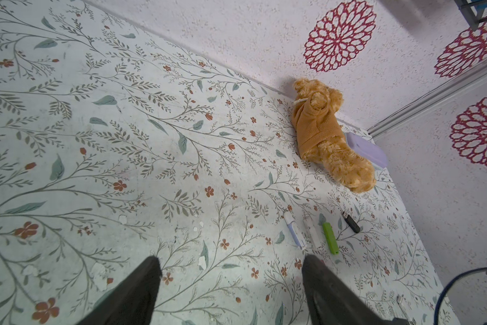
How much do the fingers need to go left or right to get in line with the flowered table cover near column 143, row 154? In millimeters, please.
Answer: left by 144 millimeters
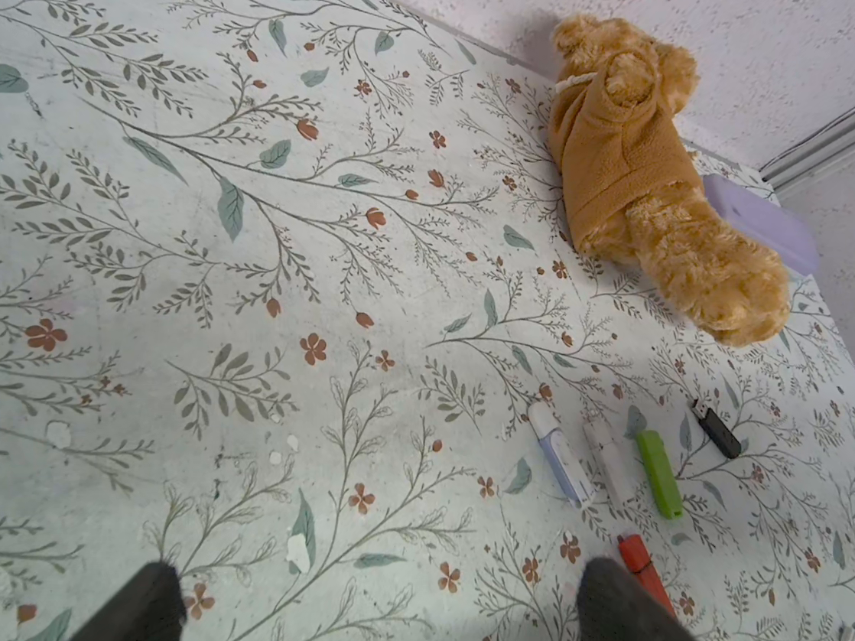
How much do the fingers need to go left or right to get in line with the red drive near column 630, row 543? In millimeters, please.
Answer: right by 162 millimeters
